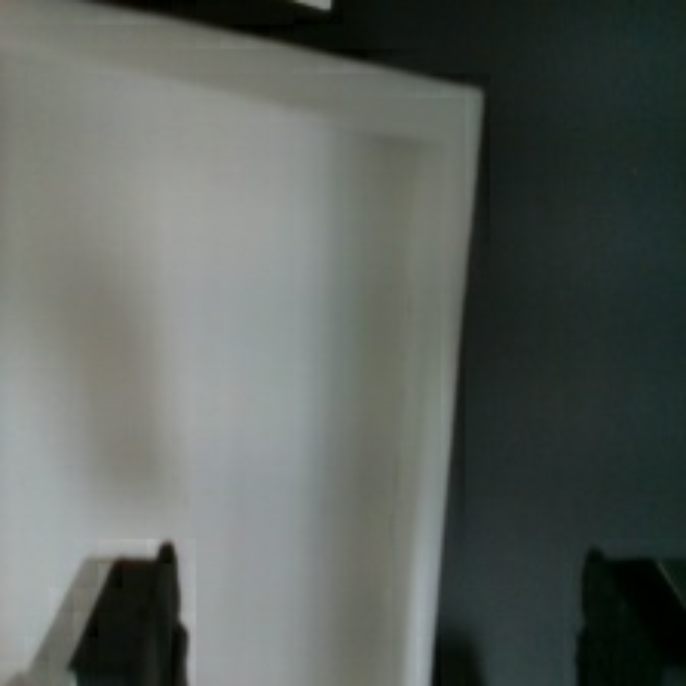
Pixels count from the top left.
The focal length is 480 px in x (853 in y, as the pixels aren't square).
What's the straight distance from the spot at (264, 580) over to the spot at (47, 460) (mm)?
83 millimeters
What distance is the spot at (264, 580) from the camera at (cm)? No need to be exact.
20 centimeters
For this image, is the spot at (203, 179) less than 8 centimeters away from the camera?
no
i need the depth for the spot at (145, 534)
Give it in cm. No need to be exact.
18 centimeters
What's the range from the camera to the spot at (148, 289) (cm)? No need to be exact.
19 centimeters
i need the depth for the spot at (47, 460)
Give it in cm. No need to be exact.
17 centimeters
